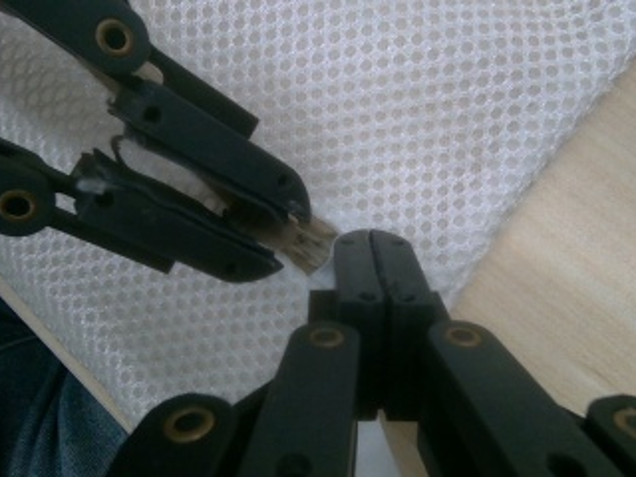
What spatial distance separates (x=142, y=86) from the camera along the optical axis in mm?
75

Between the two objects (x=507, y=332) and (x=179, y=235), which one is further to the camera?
(x=507, y=332)

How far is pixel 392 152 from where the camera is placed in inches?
4.33

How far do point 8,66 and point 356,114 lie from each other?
100 millimetres

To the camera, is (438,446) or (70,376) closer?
(438,446)

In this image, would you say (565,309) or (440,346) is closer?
(440,346)

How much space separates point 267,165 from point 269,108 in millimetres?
36

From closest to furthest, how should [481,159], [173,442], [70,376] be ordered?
1. [173,442]
2. [481,159]
3. [70,376]

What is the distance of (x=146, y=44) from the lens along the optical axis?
7.3 cm

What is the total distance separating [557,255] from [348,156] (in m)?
0.059

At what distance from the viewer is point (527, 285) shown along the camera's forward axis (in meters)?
0.109

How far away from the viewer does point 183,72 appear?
82mm

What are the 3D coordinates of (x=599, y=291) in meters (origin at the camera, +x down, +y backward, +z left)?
(0.013, -0.106, -0.071)

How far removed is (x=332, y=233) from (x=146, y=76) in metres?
0.055

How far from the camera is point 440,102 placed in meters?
0.109

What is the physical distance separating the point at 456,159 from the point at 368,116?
25 mm

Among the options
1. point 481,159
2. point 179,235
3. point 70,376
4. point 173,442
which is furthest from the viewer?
point 70,376

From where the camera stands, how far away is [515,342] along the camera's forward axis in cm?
10.9

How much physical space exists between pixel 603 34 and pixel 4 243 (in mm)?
170

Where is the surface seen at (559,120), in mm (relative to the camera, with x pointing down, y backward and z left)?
(-29, -104, -59)

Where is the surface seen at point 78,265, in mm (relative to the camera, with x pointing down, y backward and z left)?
(7, -120, 65)

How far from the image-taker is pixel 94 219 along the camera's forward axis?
0.072 meters

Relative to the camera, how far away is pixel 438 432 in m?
0.062
